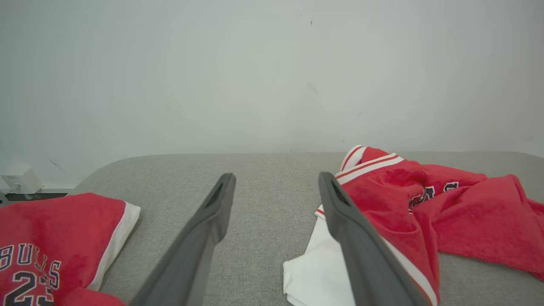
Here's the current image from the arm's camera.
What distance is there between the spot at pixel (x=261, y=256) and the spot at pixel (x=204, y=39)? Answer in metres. 0.553 metres.
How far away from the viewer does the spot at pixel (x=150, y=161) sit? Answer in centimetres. 42.1 centimetres.
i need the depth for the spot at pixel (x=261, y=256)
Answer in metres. 0.228 metres.
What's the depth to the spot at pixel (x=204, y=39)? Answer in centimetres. 53.7 centimetres.
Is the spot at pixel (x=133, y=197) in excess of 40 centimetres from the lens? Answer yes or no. No.
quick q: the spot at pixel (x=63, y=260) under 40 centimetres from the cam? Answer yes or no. Yes.
